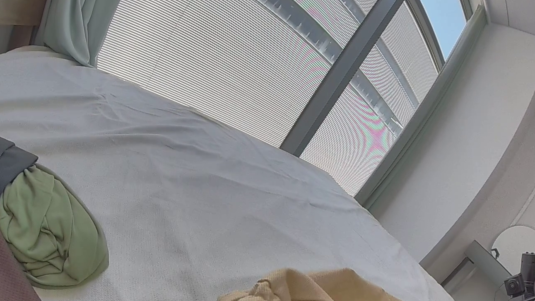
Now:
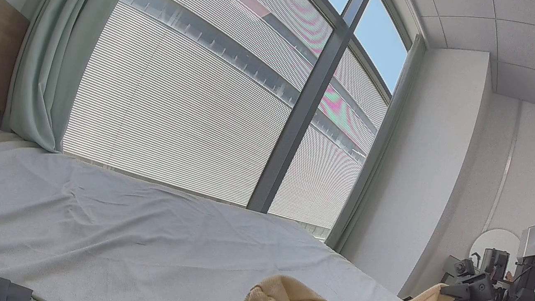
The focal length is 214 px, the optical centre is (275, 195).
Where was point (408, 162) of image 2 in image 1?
[451, 134]
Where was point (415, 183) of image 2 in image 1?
[455, 157]
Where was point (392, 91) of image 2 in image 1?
[446, 58]
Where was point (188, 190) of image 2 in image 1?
[222, 121]
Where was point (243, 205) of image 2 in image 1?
[276, 147]
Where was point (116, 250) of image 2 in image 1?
[143, 146]
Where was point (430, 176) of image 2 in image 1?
[471, 152]
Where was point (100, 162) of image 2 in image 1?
[134, 82]
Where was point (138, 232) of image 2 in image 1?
[168, 137]
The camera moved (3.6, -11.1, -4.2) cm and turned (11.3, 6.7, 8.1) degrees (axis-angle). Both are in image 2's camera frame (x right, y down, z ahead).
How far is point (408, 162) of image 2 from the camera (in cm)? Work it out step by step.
Same point in image 1: (451, 134)
Lens distortion: too large to triangulate
Depth by eye ≈ 193.7 cm
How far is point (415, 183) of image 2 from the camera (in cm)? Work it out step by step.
Same point in image 1: (455, 157)
Lens distortion: too large to triangulate
Depth by eye ≈ 184.5 cm
